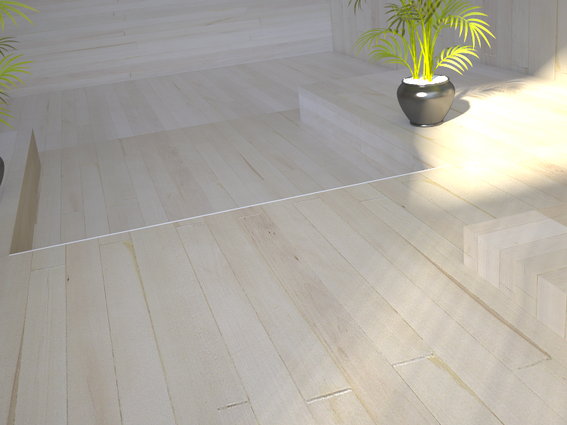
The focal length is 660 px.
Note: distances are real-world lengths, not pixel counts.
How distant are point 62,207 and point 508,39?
10.2ft

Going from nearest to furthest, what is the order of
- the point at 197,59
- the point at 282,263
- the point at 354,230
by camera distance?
the point at 282,263 → the point at 354,230 → the point at 197,59

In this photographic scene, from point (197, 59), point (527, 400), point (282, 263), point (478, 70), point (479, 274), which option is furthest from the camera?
point (197, 59)

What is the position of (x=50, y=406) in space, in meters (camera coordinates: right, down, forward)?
(-0.55, 0.46, 1.61)

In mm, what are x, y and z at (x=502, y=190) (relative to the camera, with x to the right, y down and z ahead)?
(844, -87, 2579)

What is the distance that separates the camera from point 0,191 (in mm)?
3128

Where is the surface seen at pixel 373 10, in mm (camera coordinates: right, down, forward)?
(888, -1984, 6423)

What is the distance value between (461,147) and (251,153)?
1.52 m

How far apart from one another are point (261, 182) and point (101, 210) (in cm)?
88

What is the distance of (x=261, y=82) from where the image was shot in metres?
6.31

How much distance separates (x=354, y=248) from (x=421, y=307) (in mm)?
426

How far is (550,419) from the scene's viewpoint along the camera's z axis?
1420 mm

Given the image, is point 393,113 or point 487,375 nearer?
point 487,375

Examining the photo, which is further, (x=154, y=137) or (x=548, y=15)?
(x=154, y=137)

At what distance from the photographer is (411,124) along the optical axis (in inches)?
138

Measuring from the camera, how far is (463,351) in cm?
166

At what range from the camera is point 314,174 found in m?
3.74

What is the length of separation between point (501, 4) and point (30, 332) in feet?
12.6

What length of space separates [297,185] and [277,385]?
2.07 m

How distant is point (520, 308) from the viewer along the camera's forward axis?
5.95 ft

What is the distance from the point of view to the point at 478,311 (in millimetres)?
1818

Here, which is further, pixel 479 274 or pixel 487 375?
pixel 479 274

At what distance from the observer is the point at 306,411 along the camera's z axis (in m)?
1.51
